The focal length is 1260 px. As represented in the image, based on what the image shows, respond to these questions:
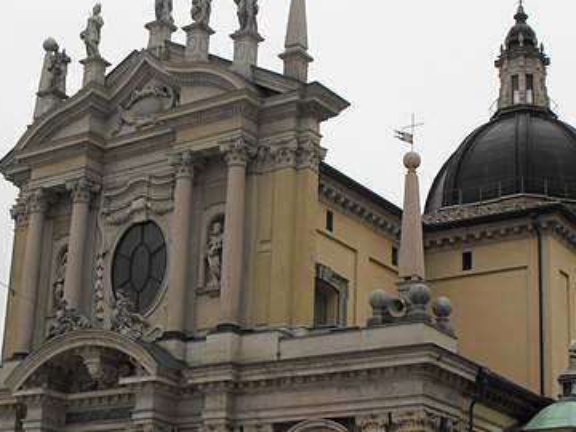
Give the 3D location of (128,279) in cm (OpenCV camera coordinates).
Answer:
(-441, 175, 3485)

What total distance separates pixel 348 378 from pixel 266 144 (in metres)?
7.04

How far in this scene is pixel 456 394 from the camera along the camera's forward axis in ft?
94.5

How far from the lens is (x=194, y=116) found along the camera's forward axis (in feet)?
110

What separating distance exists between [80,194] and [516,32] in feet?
82.2

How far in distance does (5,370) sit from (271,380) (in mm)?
9329

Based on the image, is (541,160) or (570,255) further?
(541,160)

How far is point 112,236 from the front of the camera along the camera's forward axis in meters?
35.5

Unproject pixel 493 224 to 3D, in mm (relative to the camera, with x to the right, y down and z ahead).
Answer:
(6043, 258, 36933)

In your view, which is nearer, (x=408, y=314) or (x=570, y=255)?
(x=408, y=314)

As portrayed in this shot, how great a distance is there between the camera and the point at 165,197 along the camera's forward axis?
113ft

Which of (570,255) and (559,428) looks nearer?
(559,428)

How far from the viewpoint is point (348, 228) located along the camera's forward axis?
35805 millimetres

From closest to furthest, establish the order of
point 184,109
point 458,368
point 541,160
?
point 458,368
point 184,109
point 541,160

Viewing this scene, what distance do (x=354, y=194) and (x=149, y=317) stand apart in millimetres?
6755

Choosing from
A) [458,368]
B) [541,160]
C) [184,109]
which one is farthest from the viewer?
[541,160]

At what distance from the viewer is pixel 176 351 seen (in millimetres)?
32026

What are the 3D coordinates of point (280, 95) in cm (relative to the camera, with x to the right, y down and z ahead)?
(-19, -313, 3258)

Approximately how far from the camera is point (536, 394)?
1312 inches

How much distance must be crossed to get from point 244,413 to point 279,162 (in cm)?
654

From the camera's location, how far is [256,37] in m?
33.5

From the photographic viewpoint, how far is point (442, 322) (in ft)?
95.2

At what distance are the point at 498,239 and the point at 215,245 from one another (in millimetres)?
9041
